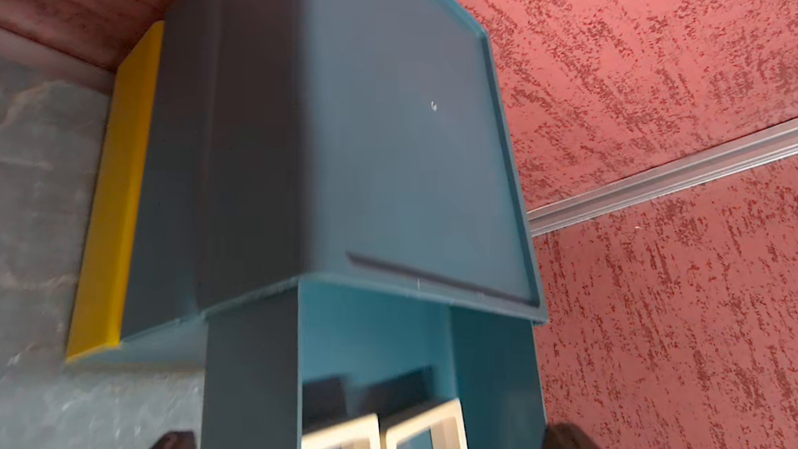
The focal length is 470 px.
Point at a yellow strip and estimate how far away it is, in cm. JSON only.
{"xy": [103, 281], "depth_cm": 26.4}
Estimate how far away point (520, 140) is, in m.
0.579
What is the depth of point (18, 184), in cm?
29.4
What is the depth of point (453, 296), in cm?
20.3
